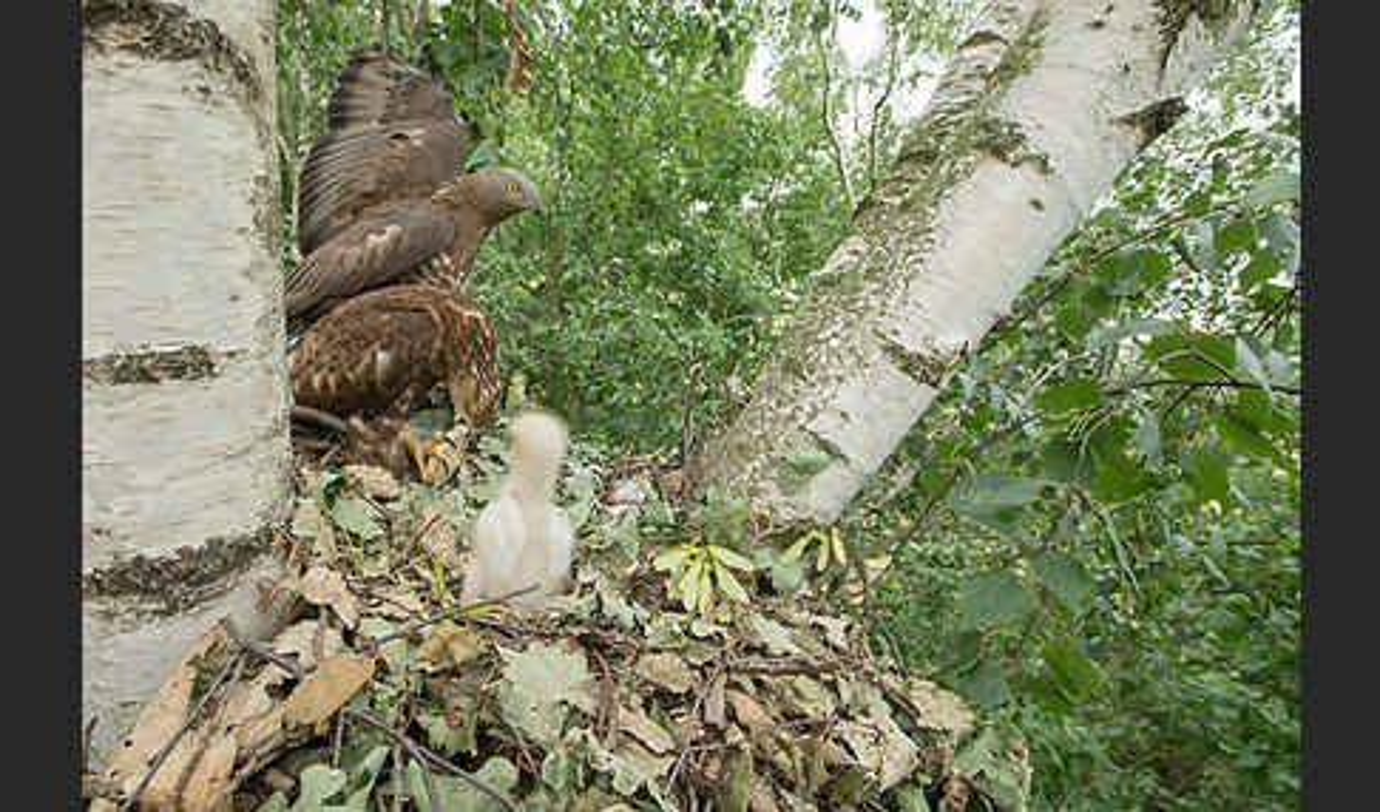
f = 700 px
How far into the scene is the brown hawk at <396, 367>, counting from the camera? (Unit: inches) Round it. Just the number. 36
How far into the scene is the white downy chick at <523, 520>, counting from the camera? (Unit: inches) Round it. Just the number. 27
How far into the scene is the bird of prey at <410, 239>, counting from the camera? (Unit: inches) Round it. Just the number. 41
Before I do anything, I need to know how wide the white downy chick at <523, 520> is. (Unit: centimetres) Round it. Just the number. 9
